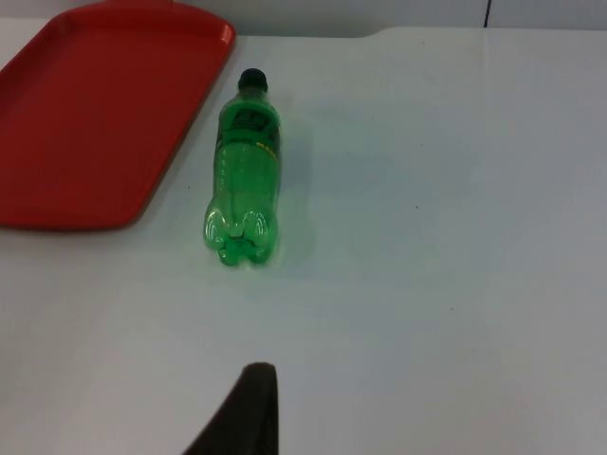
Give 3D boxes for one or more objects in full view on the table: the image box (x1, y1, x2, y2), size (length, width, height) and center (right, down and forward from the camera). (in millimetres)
1. green plastic bottle: [204, 68, 281, 266]; [231, 56, 60]; [-48, -67, 545] mm

